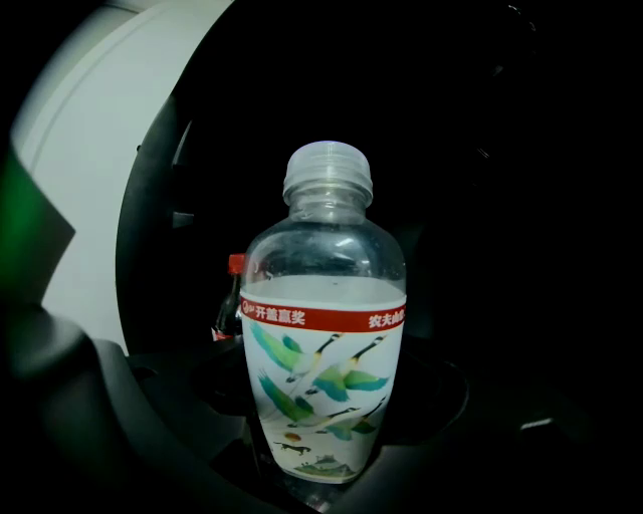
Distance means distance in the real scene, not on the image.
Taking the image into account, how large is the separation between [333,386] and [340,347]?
18mm

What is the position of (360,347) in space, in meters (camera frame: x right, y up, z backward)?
(0.013, -0.032, -0.049)

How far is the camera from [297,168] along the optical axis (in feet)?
0.227

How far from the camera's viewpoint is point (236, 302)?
117 mm

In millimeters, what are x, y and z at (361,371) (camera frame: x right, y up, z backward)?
(14, -43, -48)

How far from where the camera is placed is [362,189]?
6.8 centimetres

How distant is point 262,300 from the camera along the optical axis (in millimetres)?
53

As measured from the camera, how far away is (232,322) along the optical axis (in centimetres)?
11.1

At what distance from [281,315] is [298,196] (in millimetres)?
53

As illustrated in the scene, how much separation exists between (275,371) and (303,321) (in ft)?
0.085

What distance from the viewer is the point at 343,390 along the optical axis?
1.86 inches

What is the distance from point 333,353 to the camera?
4.8 cm

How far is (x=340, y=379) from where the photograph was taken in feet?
0.158

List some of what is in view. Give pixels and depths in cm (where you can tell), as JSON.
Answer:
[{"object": "small red-capped cola bottle", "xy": [229, 302], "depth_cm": 11.7}, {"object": "clear water bottle", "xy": [324, 332]}]

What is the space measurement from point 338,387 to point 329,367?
0.010m
